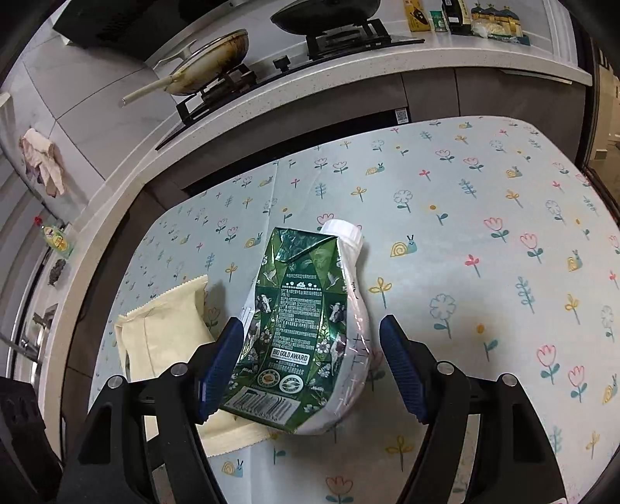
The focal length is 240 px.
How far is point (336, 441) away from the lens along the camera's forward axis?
0.343ft

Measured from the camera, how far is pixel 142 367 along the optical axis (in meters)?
0.143

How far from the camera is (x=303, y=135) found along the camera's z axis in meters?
0.455

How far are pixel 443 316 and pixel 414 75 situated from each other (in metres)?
0.451

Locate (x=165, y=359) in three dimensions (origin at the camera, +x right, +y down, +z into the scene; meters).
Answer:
(-0.107, 0.072, 0.142)

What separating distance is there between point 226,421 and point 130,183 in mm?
626

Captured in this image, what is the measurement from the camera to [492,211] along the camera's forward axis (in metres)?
0.140

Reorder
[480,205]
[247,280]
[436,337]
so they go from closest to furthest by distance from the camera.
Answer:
[436,337]
[480,205]
[247,280]

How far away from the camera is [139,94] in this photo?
13.18 inches

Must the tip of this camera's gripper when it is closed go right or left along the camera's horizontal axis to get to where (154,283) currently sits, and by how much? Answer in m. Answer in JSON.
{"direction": "left", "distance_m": 0.214}

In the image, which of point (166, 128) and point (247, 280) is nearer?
point (247, 280)

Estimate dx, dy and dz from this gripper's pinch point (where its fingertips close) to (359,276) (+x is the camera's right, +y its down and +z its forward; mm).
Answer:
(31, -26, 30)

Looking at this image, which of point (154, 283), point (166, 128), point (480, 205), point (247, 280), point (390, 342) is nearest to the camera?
point (390, 342)

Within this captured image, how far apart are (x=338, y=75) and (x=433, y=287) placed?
402 millimetres

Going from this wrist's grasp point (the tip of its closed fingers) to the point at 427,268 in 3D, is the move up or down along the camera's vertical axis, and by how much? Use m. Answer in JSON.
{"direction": "up", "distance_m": 0.032}

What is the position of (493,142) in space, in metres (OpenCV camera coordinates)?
(0.191, -0.124, 0.175)

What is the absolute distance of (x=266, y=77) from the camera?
47.8 cm

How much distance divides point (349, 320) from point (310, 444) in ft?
0.254

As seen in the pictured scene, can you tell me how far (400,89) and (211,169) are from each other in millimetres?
460

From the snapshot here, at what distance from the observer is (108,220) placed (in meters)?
0.405

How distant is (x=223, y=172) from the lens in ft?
1.741

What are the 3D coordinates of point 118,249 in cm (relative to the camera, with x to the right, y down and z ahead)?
(-45.9, -2.8, 43.5)

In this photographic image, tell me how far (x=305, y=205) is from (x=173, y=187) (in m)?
0.518

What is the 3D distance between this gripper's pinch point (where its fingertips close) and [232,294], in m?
0.098

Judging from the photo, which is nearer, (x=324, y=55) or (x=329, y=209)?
(x=329, y=209)

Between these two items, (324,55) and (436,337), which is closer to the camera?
(436,337)

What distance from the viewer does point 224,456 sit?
11.6 centimetres
